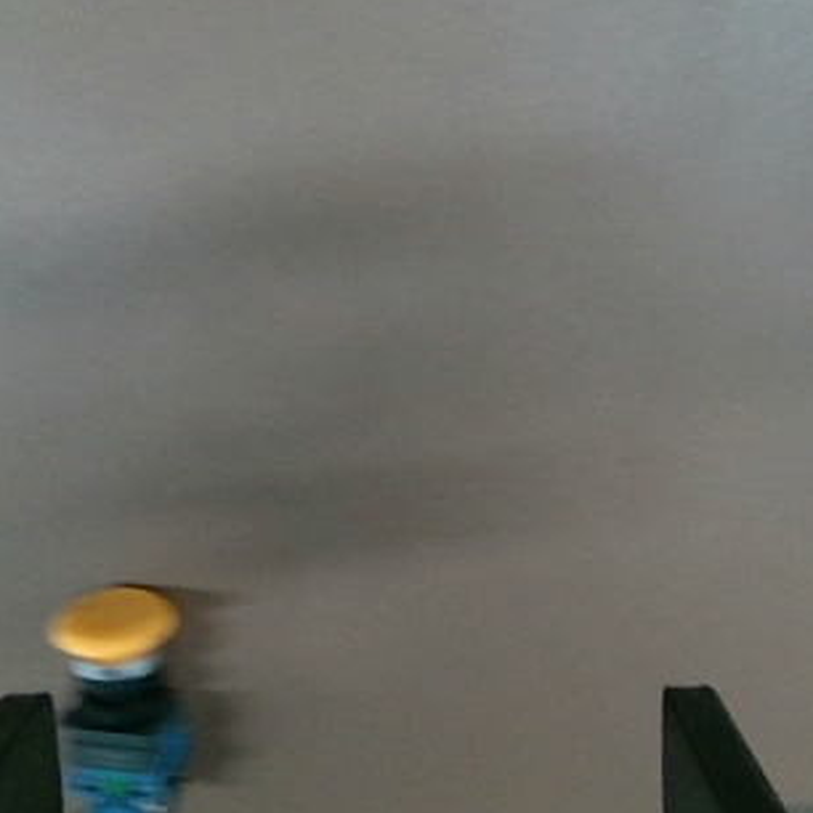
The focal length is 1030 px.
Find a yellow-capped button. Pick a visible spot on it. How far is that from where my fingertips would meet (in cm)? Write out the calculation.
Where the fingertips would meet: pixel (360, 708), depth ≈ 16.4 cm
Yellow-capped button: pixel (118, 623), depth ≈ 34.7 cm
Ahead = object depth - fingertip depth = 34.7 - 16.4 = 18.3 cm
Right of the fingertips ≈ -9.4 cm
Down from the fingertips ≈ 3.8 cm
Straight-line distance = √(ahead² + right² + down²) = √(18.3² + (-9.4)² + 3.8²) = 20.9 cm
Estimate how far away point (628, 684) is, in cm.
35.2
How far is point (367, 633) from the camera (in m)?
0.361
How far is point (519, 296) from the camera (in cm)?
32.7
